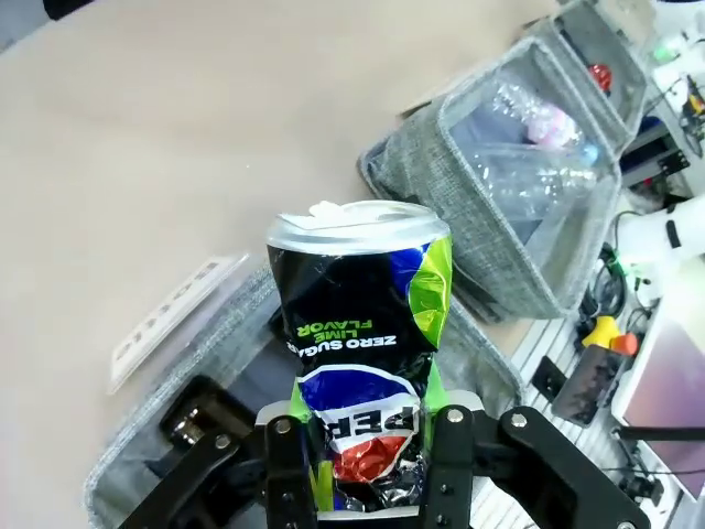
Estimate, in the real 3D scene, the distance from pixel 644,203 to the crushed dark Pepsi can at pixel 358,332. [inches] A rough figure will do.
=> about 103 in
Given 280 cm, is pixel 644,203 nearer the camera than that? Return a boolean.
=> true
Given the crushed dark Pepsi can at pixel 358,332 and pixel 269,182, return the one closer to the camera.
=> the crushed dark Pepsi can at pixel 358,332
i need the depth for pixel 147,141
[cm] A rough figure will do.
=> about 30 cm
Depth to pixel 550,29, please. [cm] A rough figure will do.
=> about 45 cm
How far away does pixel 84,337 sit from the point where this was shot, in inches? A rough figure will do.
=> about 10 in
